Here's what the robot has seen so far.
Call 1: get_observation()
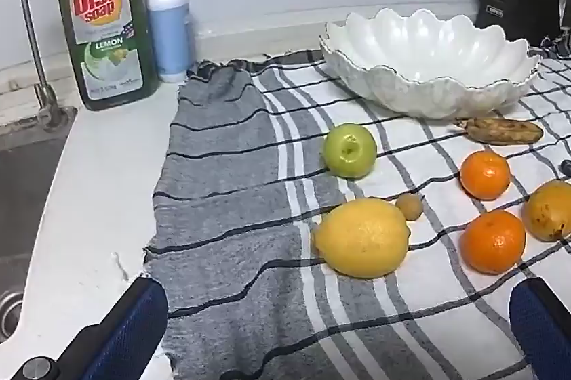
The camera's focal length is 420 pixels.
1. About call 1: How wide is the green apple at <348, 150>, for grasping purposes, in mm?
49
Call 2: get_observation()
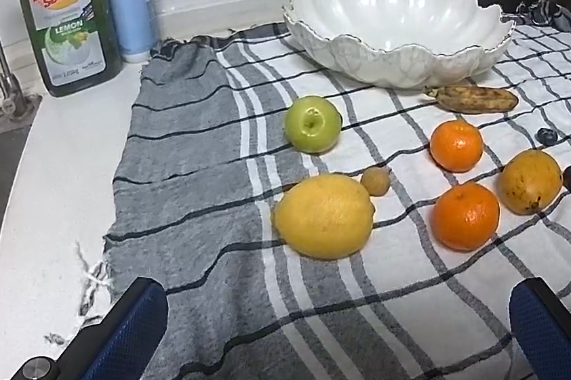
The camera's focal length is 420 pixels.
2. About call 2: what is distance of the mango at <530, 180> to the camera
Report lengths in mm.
292
